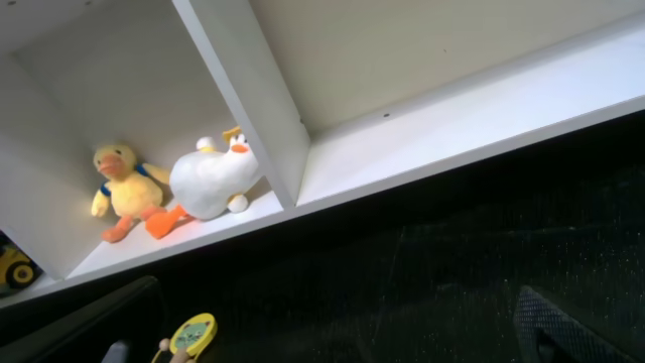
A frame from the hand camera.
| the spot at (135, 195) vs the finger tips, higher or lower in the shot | higher |
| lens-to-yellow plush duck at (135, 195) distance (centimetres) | 44.5 |
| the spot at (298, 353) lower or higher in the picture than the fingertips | lower |
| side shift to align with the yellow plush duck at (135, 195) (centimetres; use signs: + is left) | 25.7 |
